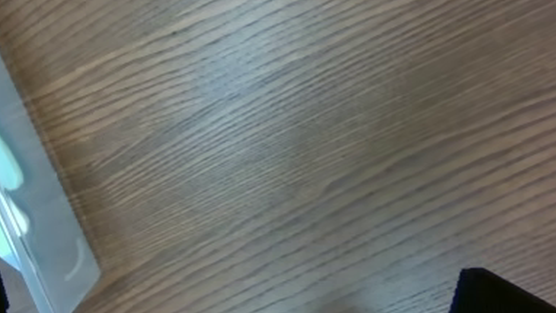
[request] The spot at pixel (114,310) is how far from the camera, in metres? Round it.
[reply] 0.40 metres
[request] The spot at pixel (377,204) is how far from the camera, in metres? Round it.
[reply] 0.37 metres
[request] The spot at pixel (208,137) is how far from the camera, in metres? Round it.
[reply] 0.36 metres
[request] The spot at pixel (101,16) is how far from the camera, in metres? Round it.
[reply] 0.35 metres
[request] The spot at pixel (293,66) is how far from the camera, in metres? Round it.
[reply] 0.35 metres
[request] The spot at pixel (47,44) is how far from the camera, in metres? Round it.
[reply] 0.36 metres
